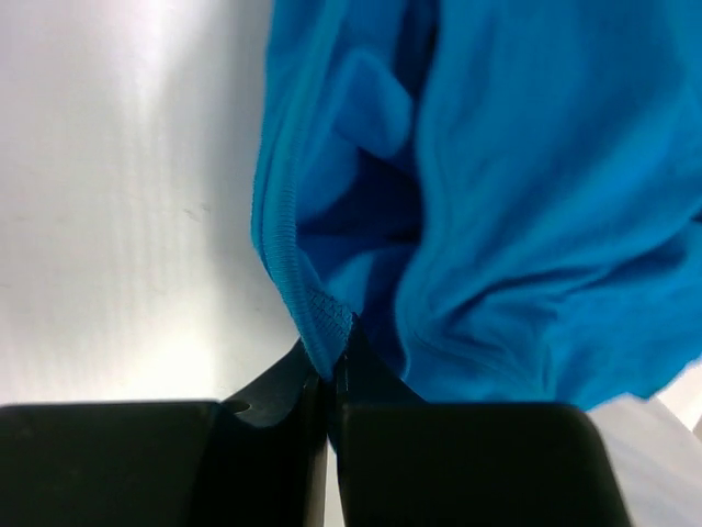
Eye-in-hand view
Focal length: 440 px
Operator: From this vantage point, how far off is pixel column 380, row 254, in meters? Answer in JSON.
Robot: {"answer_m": 0.164}
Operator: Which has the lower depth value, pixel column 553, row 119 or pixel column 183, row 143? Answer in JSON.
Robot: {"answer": "pixel column 183, row 143"}
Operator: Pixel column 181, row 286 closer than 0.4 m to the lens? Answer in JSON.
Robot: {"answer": true}
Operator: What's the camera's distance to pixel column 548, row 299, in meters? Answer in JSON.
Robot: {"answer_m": 0.206}
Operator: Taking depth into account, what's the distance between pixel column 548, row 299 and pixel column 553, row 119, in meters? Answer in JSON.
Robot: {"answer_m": 0.083}
